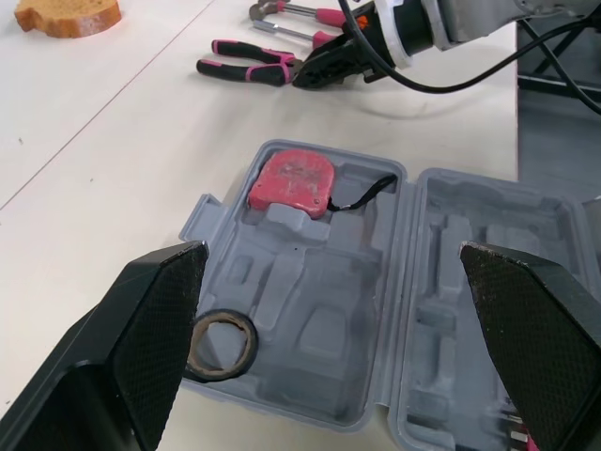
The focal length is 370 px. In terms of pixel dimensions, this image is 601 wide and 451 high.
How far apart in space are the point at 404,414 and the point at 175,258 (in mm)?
161

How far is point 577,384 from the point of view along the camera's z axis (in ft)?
0.198

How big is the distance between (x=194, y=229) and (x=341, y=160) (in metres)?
0.129

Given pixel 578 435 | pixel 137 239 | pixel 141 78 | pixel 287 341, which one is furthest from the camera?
pixel 141 78

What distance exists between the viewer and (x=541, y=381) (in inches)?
2.69

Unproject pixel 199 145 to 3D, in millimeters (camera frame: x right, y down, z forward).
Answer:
(-95, -74, 341)

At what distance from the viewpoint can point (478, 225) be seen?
0.891 ft

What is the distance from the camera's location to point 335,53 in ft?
1.101

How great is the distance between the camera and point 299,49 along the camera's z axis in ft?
1.410

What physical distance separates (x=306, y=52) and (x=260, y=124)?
129 mm

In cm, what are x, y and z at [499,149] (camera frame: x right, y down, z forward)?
(17.9, -6.8, 33.3)

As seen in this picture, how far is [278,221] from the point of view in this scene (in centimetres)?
26.8

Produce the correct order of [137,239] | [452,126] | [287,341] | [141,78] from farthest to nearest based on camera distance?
1. [141,78]
2. [452,126]
3. [137,239]
4. [287,341]

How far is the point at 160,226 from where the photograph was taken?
285mm

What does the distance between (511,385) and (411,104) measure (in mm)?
340

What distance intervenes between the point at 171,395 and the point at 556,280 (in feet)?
0.263

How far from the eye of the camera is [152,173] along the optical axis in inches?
12.61

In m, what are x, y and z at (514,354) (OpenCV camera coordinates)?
(0.045, 0.028, 0.077)

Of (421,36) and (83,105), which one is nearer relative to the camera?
(421,36)

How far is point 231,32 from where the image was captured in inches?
18.52

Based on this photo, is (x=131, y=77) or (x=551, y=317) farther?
(x=131, y=77)

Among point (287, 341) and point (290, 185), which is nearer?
point (287, 341)

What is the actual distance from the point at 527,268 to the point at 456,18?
0.925 feet
